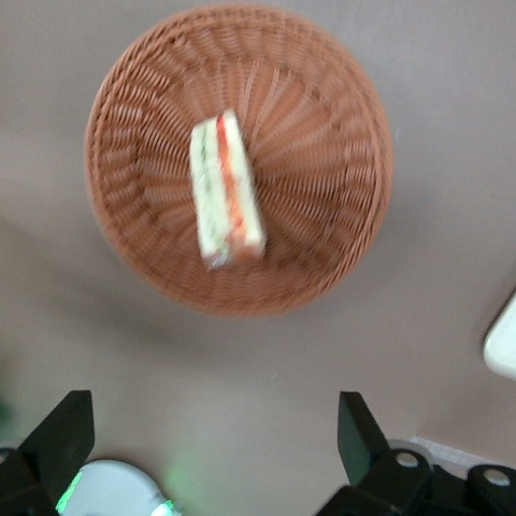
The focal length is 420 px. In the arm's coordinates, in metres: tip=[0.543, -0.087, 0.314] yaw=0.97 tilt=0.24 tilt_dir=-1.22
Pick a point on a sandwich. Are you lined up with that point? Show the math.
Sandwich: at (227, 188)
Spot straight below the gripper: (276, 212)
Error right in the picture ≈ -0.037 m
Error up in the picture ≈ 0.040 m
Picture right, in the arm's axes = (cos(yaw), sin(yaw)) = (cos(0.97), sin(0.97)) = (0.565, 0.825)
Picture up, in the arm's axes = (-sin(yaw), cos(yaw)) = (-0.825, 0.565)
Move = error right · picture right + error up · picture up = -0.037 · (0.565, 0.825) + 0.040 · (-0.825, 0.565) = (-0.054, -0.008) m
New position = tip + move = (0.543, -0.087) + (-0.054, -0.008) = (0.489, -0.095) m
Length of the move = √((-0.054)² + (-0.008)²) = 0.055 m
Lined up (within 0.02 m)? 0.055 ≥ 0.02, so no
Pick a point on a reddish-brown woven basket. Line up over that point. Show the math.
Reddish-brown woven basket: at (119, 129)
Spot straight below the gripper: (276, 212)
Error right in the picture ≈ -0.155 m
Error up in the picture ≈ 0.086 m
Picture right, in the arm's axes = (cos(yaw), sin(yaw)) = (cos(0.97), sin(0.97)) = (0.565, 0.825)
Picture up, in the arm's axes = (-sin(yaw), cos(yaw)) = (-0.825, 0.565)
Move = error right · picture right + error up · picture up = -0.155 · (0.565, 0.825) + 0.086 · (-0.825, 0.565) = (-0.159, -0.079) m
New position = tip + move = (0.543, -0.087) + (-0.159, -0.079) = (0.384, -0.166) m
Length of the move = √((-0.159)² + (-0.079)²) = 0.178 m
Lined up already (within 0.02 m)? 0.178 ≥ 0.02, so no
